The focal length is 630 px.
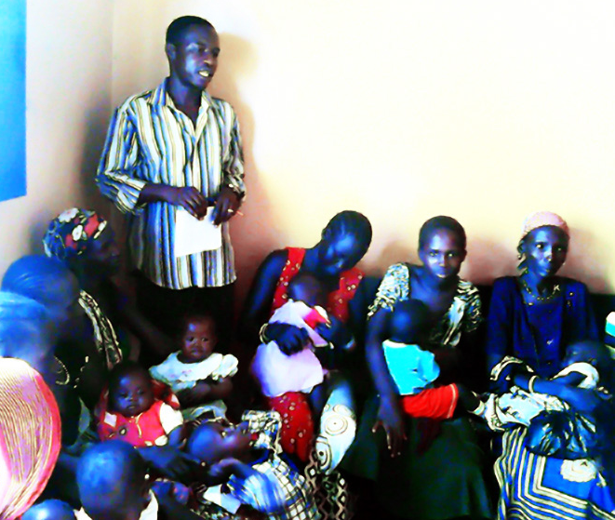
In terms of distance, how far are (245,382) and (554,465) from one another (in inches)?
40.5

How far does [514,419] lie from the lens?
1990 millimetres

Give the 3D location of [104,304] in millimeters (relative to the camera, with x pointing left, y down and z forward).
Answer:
(641, 141, 2003)

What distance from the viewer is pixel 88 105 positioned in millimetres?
2254

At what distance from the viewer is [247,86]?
2476 millimetres

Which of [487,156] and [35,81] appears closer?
[35,81]

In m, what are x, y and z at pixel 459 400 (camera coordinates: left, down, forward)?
(-0.49, 0.45, 2.05)

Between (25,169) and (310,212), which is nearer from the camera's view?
(25,169)

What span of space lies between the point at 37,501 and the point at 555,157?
2.10 metres

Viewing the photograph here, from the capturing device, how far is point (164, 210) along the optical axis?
2176 millimetres

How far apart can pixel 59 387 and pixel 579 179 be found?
6.49 ft

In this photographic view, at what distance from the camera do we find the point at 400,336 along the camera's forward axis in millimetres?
2021

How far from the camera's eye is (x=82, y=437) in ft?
5.23

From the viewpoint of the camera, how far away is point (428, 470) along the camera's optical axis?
6.25ft

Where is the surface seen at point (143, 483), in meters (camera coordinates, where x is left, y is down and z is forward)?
(0.32, 0.44, 1.25)

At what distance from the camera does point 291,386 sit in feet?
6.81

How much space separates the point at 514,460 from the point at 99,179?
1.62m

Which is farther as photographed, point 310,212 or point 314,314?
point 310,212

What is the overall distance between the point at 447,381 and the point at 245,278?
0.93m

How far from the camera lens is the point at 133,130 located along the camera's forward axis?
2167 mm

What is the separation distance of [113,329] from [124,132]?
2.24ft
